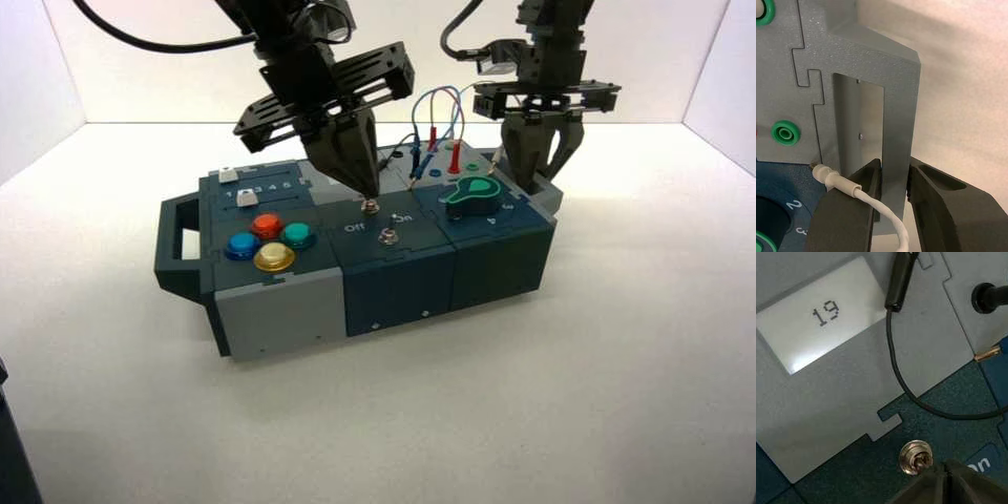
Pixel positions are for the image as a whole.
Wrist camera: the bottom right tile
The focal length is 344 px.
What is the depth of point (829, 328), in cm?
13.6
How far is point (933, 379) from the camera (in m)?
0.159
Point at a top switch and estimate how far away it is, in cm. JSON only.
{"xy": [915, 457], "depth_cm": 16.3}
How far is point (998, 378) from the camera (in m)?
0.174
